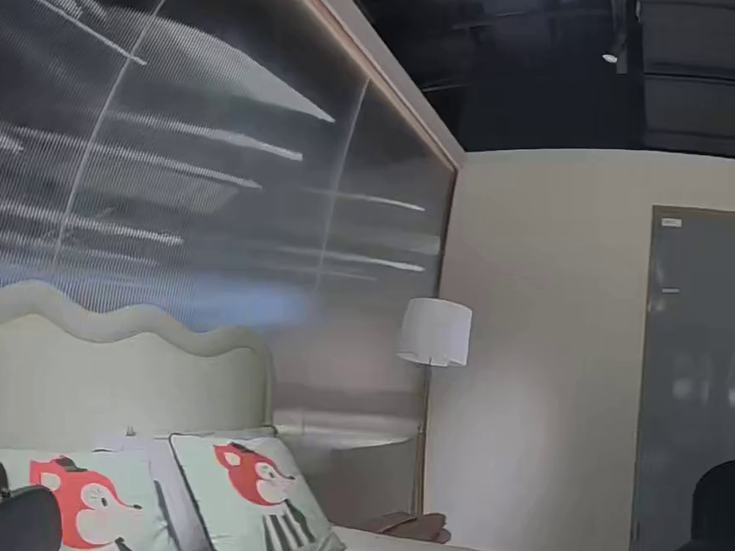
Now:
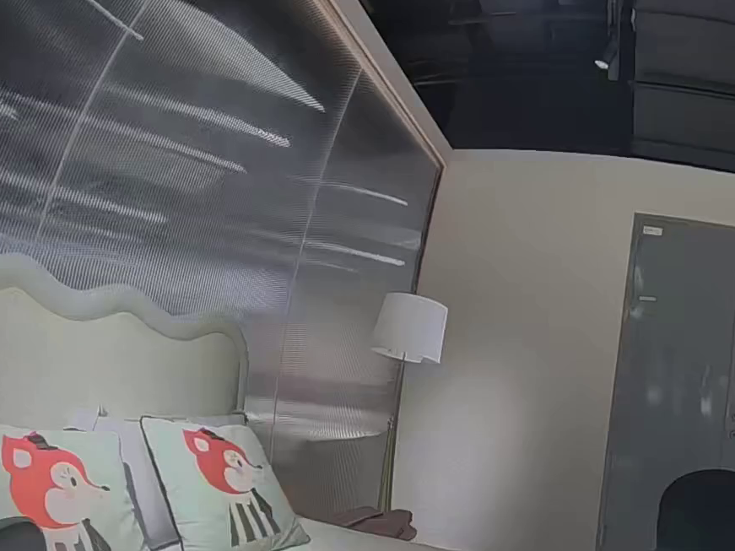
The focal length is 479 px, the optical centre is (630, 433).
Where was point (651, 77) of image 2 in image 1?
[660, 68]
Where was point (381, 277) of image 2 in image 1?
[402, 283]
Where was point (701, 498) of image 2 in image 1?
[734, 488]
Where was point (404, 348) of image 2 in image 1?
[430, 352]
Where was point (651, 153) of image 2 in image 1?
[664, 144]
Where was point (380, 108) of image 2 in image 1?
[390, 116]
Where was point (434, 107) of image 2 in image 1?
[444, 112]
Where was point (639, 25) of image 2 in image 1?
[644, 17]
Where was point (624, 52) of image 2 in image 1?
[632, 45]
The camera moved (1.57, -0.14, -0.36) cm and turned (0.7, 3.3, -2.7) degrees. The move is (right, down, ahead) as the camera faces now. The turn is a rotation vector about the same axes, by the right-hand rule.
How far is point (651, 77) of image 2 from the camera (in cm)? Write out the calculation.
Same point in image 1: (660, 68)
Lens distortion: too large to triangulate
Estimated depth ≈ 210.3 cm
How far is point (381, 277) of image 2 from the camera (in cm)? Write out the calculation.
Same point in image 1: (402, 283)
Lens distortion: too large to triangulate
Estimated depth ≈ 243.0 cm
